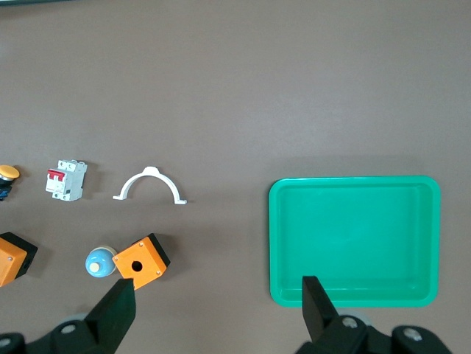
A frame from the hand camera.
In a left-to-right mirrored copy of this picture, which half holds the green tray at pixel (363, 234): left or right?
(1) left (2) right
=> (1) left
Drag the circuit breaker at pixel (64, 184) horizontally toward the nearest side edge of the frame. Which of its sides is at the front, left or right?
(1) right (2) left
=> (2) left
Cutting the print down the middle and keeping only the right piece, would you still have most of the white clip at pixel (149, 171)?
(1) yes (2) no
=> (2) no
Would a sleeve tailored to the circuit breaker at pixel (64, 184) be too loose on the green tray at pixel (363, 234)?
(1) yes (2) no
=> (2) no
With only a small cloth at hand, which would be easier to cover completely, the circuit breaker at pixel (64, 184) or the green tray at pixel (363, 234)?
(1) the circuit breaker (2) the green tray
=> (1) the circuit breaker
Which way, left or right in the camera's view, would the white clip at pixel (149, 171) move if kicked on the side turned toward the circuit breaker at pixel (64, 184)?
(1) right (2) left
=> (1) right
